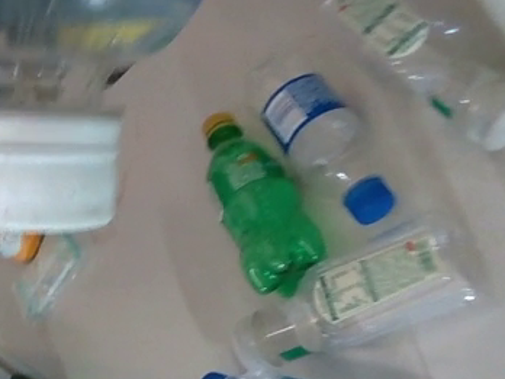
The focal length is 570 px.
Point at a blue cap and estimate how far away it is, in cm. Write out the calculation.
Location: (369, 199)
Endpoints: (351, 213), (388, 187)
Apparent size = sqrt((388 - 351)^2 + (213 - 187)^2) = 45 px
Real size: about 2.9 cm
Depth = focal length * real size / apparent size = 570 * 2.9 / 45 = 36.7 cm
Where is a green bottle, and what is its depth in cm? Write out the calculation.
Location: (279, 240)
Endpoints: (222, 218), (295, 186)
Apparent size = sqrt((295 - 222)^2 + (218 - 186)^2) = 80 px
Real size: about 5.7 cm
Depth = focal length * real size / apparent size = 570 * 5.7 / 80 = 40.6 cm
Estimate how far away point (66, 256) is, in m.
0.600
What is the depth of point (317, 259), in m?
0.384
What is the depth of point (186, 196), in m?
0.524
